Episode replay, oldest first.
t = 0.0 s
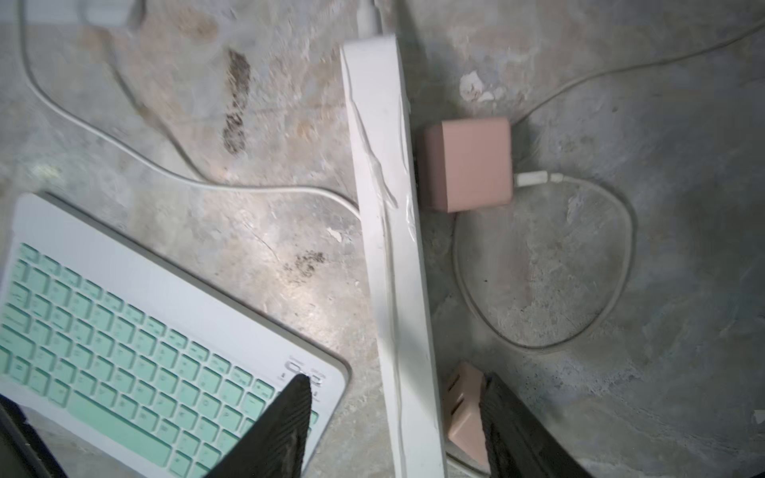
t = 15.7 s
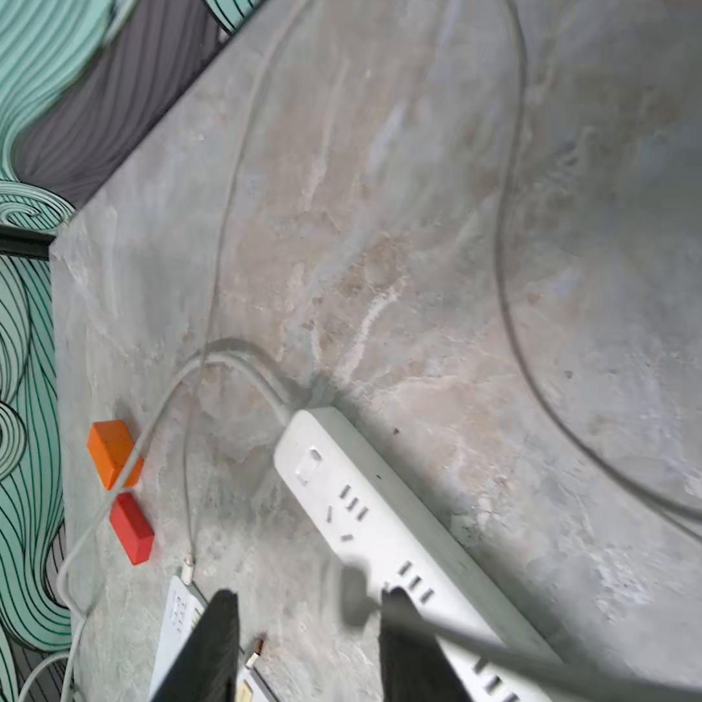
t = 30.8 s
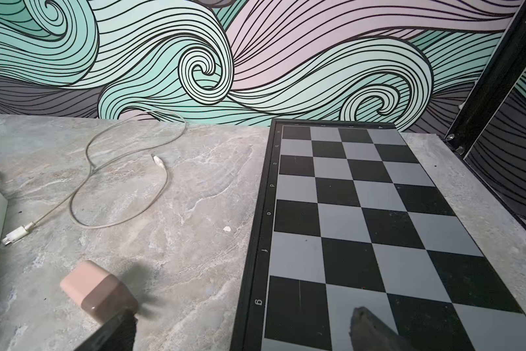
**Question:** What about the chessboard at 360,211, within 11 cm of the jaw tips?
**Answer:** Nope.

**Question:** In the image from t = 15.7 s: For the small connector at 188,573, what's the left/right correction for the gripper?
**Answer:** 9.0 cm to the left.

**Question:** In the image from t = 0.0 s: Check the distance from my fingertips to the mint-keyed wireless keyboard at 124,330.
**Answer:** 21.5 cm.

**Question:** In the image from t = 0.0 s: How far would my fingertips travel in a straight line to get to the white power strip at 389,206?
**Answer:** 7.3 cm.

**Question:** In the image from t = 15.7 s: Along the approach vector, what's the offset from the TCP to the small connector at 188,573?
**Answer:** 17.3 cm.

